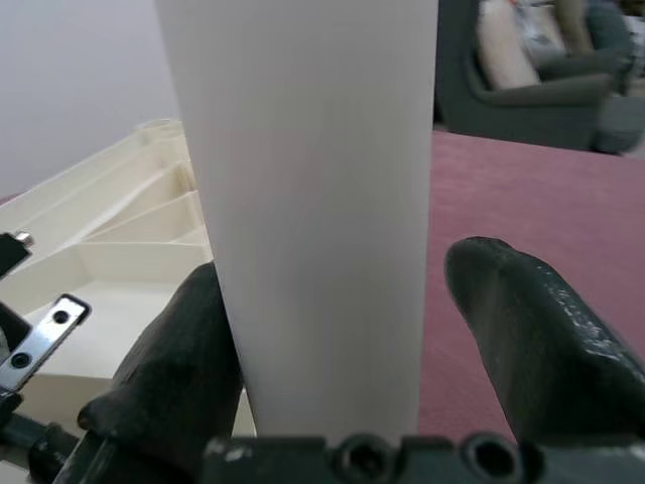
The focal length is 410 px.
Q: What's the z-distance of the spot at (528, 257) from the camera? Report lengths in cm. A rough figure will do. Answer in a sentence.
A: Judging by eye, the spot at (528, 257) is 8 centimeters from the camera.
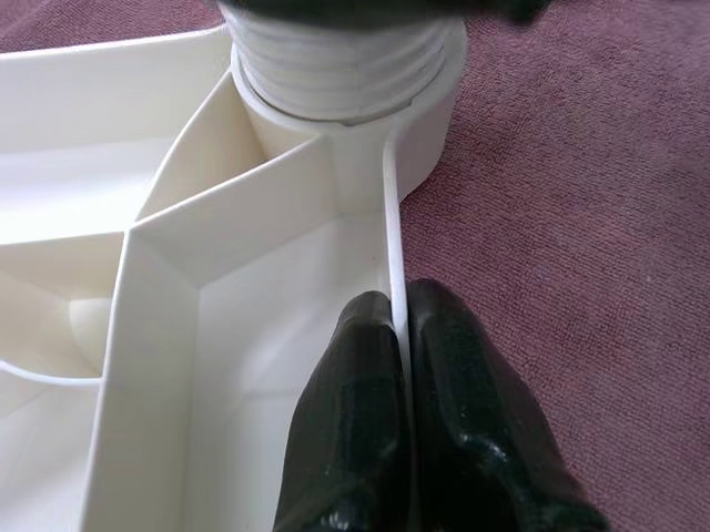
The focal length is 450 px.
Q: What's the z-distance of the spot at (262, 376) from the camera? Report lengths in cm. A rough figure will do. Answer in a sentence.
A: Judging by eye, the spot at (262, 376) is 13 centimeters from the camera.
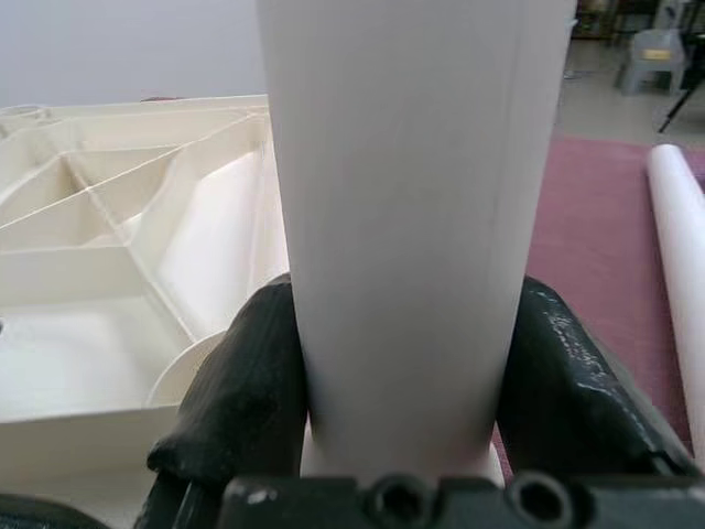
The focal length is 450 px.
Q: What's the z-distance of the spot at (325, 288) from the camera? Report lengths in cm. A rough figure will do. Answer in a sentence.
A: Judging by eye, the spot at (325, 288) is 6 centimeters from the camera.
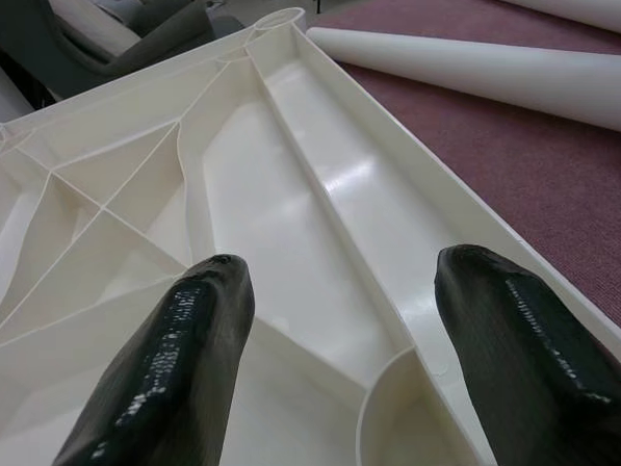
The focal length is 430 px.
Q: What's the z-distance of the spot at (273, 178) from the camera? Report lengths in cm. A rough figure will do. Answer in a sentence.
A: Judging by eye, the spot at (273, 178) is 24 centimeters from the camera.
